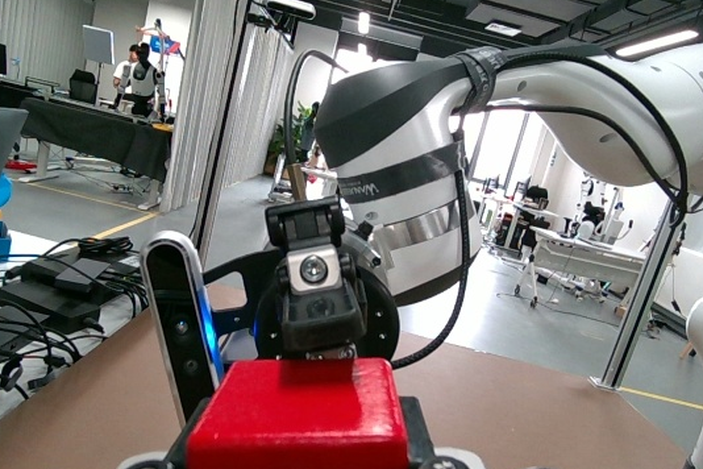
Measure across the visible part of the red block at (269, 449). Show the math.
Actual size ≈ 4.9 cm
Edge pixels: (188, 449), (407, 449)
Size in pixels = 407 - 188 = 219 px
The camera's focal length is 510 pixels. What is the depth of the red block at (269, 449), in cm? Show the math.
Distance = focal length · actual size / size in pixels = 510 · 4.9 / 219 = 11.4 cm
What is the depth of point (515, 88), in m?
0.416
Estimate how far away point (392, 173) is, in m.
0.377
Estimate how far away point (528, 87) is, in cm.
41.7
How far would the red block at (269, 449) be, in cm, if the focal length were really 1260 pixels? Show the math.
Distance = focal length · actual size / size in pixels = 1260 · 4.9 / 219 = 28.2 cm
